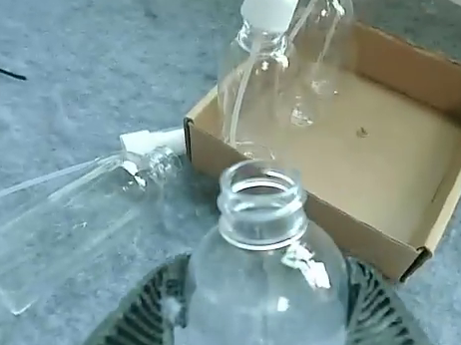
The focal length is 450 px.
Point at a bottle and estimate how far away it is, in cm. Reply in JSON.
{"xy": [266, 290], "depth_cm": 10.5}
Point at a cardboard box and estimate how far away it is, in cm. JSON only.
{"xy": [386, 164], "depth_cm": 30.3}
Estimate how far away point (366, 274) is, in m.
0.115
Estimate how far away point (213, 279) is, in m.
0.107
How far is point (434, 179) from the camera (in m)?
0.299
